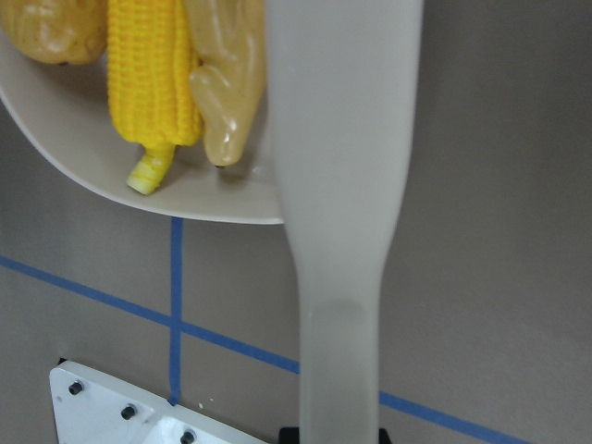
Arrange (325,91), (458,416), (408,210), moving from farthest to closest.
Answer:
(458,416), (408,210), (325,91)

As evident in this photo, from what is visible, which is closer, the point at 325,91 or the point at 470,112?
the point at 325,91

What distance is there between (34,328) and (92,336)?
7.5 centimetres

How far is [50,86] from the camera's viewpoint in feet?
0.856

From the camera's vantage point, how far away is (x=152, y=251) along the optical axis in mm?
333

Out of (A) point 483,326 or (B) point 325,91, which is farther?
(A) point 483,326

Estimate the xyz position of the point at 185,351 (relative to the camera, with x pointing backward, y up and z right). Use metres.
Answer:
(-0.352, -0.108, -0.092)

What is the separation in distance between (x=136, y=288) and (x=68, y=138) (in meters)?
0.140

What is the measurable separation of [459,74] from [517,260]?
107mm

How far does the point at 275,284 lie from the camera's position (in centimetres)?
30.1

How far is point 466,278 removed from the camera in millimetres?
252

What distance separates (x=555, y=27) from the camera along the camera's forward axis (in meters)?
0.199

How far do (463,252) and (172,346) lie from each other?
0.243 m

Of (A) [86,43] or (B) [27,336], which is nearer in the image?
(A) [86,43]

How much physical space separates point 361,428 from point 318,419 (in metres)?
0.012

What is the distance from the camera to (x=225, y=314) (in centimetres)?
32.5

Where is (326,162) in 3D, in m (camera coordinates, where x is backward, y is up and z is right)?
(-0.115, 0.016, 0.008)

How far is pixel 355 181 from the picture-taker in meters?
0.115

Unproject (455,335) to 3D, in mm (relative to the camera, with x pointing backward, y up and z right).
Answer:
(-266, -71, 98)

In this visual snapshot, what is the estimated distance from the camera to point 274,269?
29.8 cm

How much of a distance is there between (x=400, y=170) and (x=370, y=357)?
5.4cm

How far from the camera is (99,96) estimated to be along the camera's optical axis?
0.275 m

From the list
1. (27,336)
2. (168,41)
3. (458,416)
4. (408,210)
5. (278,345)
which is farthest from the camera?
(27,336)
